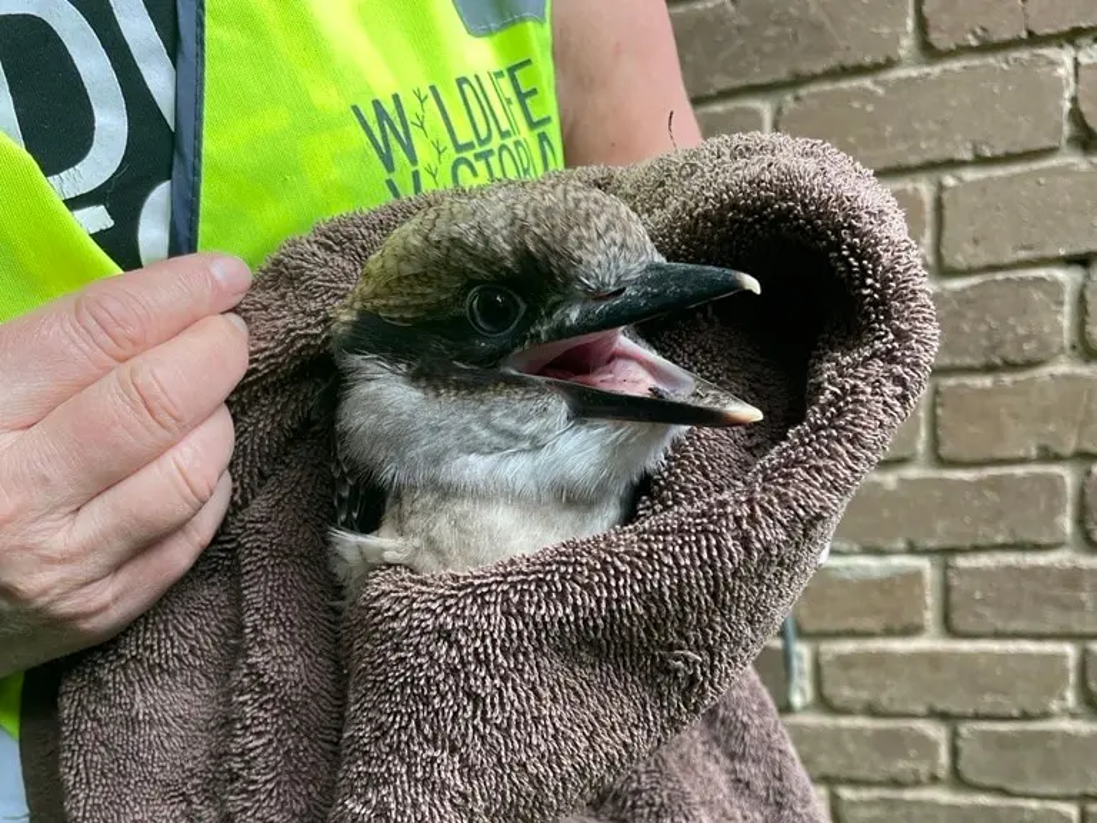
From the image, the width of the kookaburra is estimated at 14 cm.
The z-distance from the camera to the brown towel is 35 cm.
